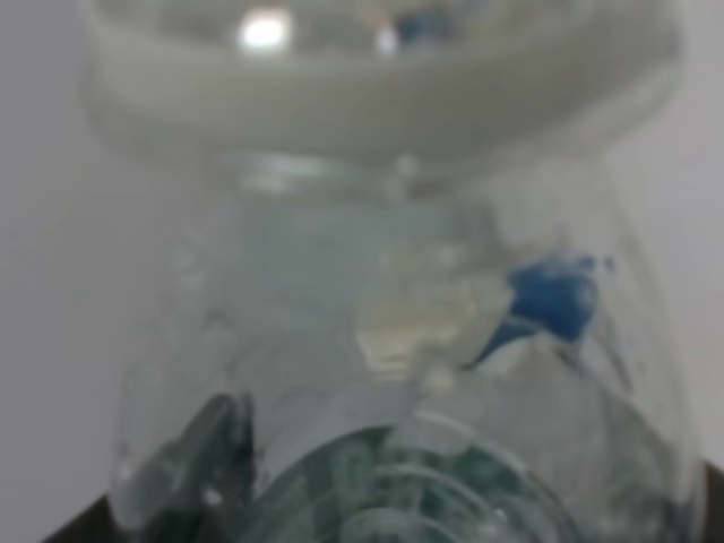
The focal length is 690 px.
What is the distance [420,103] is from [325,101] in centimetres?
4.1

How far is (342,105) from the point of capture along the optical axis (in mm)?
294

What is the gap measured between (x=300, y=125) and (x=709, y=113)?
6.14 inches

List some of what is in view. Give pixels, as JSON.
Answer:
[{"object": "clear bottle", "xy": [395, 372]}]

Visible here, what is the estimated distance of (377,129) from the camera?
0.966ft

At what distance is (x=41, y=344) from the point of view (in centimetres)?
26.0

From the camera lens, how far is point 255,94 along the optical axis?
0.29m

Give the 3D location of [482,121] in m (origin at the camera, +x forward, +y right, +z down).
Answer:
(0.291, 0.051, -0.061)

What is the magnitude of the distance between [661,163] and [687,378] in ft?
0.25

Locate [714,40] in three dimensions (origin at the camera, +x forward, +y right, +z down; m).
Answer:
(0.238, 0.121, -0.078)

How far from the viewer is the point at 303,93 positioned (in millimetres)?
294

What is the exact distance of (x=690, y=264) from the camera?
0.779ft

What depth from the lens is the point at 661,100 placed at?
0.25m

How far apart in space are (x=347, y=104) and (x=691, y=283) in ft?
0.50

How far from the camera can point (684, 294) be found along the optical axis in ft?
0.78
